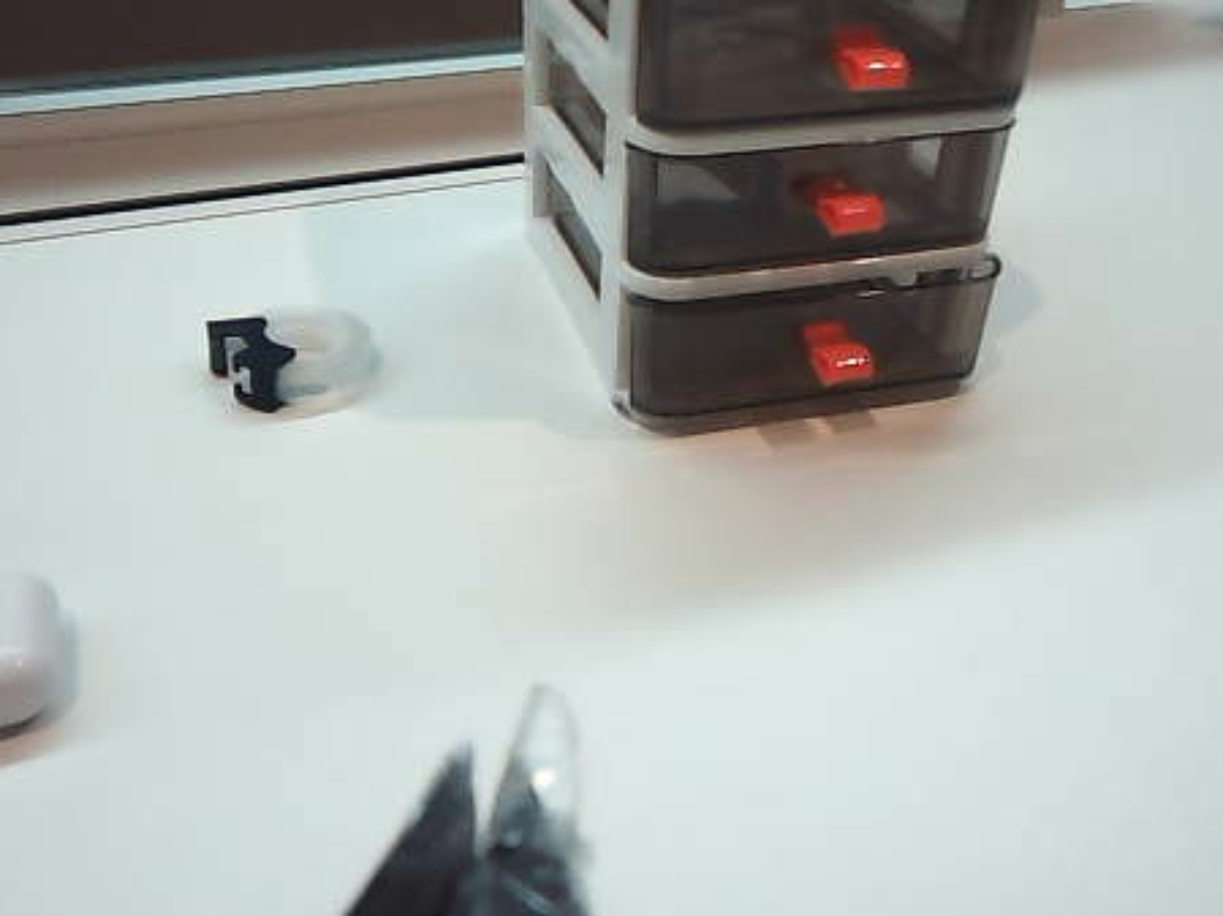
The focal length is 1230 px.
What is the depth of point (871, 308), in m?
0.405
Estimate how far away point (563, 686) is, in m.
0.314
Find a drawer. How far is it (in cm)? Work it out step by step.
Location: (909, 194)
Endpoints: (629, 211), (993, 190)
Span in pixels = sqrt((993 - 629)^2 + (211 - 190)^2) = 365 px
Actual span ≈ 11.9 cm
Distance from the camera = focal length * actual span / span in pixels = 1230 * 11.9 / 365 = 40.1 cm
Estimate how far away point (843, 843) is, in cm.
27.7
